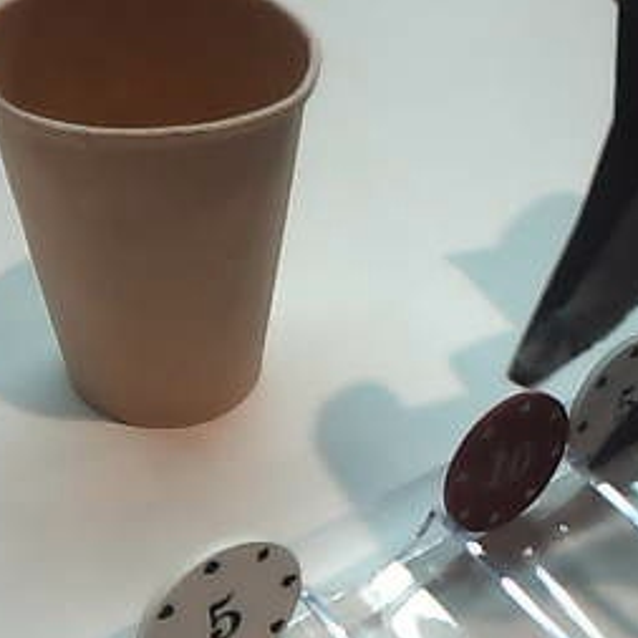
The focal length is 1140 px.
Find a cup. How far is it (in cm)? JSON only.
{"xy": [147, 94], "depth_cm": 28.5}
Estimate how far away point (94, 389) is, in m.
0.291
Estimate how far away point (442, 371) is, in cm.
32.3
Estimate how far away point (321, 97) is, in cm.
41.9
